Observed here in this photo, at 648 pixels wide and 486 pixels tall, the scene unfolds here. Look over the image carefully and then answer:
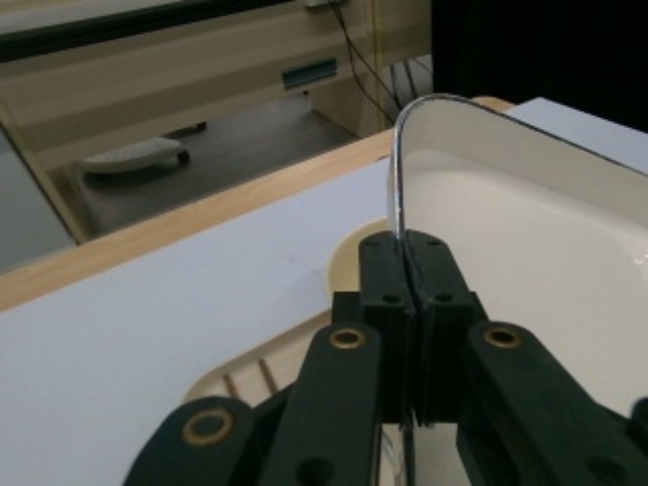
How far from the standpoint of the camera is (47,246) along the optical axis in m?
1.366

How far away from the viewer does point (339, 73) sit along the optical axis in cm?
157.8

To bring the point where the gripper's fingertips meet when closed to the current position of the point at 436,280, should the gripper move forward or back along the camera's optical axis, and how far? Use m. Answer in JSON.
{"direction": "back", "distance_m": 0.033}

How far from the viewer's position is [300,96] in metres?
2.339

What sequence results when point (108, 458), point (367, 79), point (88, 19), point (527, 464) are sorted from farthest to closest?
1. point (367, 79)
2. point (88, 19)
3. point (108, 458)
4. point (527, 464)

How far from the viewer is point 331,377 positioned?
61mm

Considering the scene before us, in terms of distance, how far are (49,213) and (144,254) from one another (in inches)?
41.23

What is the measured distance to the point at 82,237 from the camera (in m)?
1.415

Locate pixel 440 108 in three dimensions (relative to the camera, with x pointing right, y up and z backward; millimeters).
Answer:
(46, 53, -171)

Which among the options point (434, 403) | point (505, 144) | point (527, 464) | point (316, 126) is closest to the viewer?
point (527, 464)

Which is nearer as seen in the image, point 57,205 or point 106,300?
point 106,300

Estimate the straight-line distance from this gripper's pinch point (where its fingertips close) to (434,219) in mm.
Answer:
60

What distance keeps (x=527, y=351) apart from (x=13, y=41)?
111.0 cm

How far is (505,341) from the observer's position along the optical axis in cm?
6.6

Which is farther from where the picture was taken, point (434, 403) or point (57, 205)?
point (57, 205)

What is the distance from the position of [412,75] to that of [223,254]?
1.596 meters

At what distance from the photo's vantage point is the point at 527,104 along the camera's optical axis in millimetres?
594

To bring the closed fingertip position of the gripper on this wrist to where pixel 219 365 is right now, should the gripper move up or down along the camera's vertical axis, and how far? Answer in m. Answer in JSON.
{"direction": "down", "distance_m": 0.076}

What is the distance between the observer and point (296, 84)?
1.529 m

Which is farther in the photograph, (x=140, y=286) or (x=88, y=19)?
(x=88, y=19)

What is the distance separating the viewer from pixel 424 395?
0.075 metres

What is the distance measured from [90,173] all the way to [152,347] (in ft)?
5.942

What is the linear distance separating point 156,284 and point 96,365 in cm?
8.5

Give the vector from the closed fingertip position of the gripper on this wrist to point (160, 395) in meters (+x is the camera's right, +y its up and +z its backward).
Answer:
(-0.128, -0.097, -0.194)

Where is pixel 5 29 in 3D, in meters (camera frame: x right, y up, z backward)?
(-0.728, 0.490, -1.056)

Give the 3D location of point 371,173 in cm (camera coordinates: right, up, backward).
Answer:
(5.5, 8.0, -50.0)

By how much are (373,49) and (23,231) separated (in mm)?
1258
